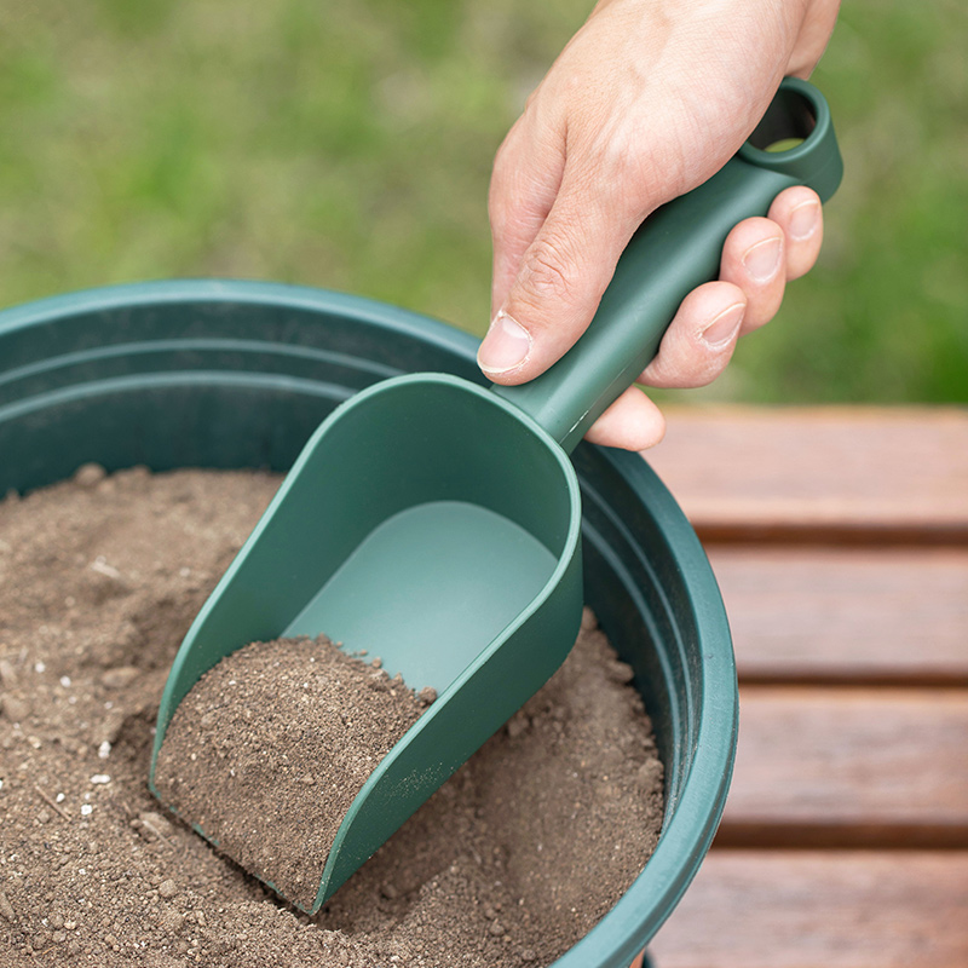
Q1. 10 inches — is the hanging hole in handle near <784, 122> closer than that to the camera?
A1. no

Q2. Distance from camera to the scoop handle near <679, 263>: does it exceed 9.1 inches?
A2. yes

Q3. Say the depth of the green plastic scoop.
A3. 16.2 inches

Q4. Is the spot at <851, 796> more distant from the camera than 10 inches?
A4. yes

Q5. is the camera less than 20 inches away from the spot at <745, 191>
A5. yes

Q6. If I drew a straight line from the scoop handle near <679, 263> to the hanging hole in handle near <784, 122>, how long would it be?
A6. 2.3 inches

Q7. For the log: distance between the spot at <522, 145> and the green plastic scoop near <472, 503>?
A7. 3.7 inches

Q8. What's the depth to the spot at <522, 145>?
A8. 15.7 inches

